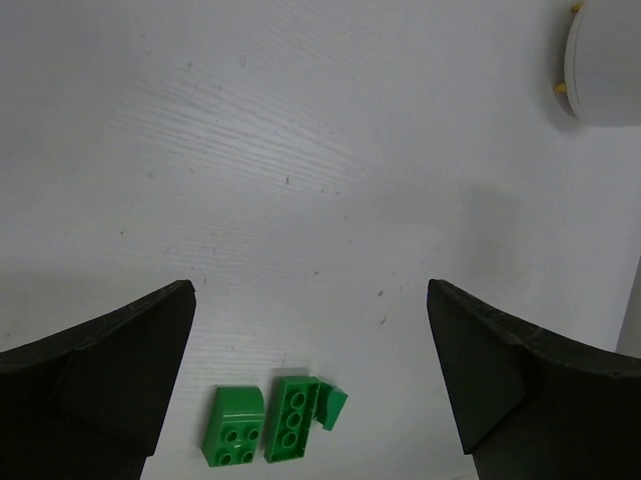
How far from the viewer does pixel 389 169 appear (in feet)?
1.06

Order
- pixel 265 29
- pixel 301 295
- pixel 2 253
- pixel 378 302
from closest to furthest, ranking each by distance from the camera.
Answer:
1. pixel 2 253
2. pixel 265 29
3. pixel 301 295
4. pixel 378 302

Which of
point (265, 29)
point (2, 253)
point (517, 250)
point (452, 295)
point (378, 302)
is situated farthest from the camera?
point (517, 250)

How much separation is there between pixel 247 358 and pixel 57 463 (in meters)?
0.20

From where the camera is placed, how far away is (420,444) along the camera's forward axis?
40.3cm

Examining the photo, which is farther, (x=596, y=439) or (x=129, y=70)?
(x=129, y=70)

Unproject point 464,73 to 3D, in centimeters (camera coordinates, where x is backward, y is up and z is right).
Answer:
(-35.2, 15.6, 12.7)

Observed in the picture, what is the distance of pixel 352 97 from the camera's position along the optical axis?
29.1cm

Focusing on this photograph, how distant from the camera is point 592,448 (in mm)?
62

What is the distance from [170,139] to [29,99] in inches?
2.65

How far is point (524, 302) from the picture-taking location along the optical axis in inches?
18.53

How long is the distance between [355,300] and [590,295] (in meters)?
0.44

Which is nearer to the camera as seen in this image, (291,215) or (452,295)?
(452,295)

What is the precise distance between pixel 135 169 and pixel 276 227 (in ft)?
0.32

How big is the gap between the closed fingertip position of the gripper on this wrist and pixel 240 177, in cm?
13.1

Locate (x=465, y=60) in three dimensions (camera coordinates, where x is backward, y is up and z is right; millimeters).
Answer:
(-350, 167, 128)

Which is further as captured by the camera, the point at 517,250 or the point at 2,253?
the point at 517,250

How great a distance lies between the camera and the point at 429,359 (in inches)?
15.29

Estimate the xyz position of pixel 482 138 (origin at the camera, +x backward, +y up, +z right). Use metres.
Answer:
(-0.379, 0.104, 0.155)

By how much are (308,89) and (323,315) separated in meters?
0.17

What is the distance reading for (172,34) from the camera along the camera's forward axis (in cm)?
22.0

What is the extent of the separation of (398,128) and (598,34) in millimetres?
245

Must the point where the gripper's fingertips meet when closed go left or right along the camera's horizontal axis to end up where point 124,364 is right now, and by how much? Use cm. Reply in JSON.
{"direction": "left", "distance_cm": 4.5}

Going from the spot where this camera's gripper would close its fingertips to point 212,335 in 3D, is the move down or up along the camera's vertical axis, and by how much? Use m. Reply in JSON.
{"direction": "down", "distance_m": 0.044}

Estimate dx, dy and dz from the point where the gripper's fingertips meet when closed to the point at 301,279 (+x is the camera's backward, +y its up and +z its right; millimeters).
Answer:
(-143, -9, -10)

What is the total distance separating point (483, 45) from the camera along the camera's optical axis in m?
0.36

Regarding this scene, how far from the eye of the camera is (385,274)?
338 millimetres
